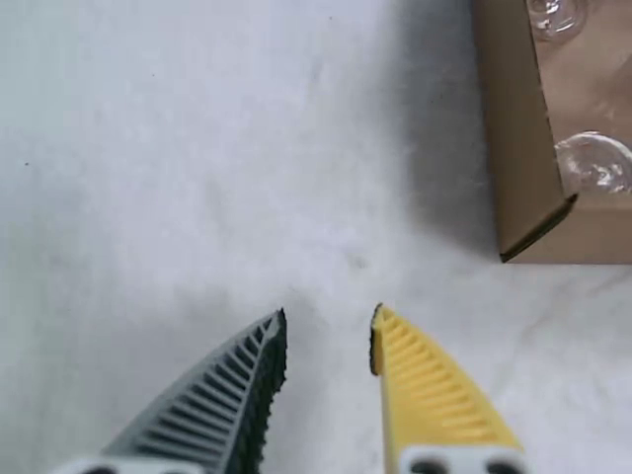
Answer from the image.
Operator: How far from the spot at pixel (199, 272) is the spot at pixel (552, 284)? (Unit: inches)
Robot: Roughly 4.7 in.
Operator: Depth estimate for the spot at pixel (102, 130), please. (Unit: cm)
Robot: Roughly 16.5 cm.
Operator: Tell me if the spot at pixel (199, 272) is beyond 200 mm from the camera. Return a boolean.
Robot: False
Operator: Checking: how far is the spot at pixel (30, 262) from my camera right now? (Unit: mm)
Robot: Roughly 153 mm.
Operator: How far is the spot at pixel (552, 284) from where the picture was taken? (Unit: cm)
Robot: Roughly 15.2 cm.
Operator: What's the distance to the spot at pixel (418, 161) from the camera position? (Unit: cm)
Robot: Roughly 16.4 cm.
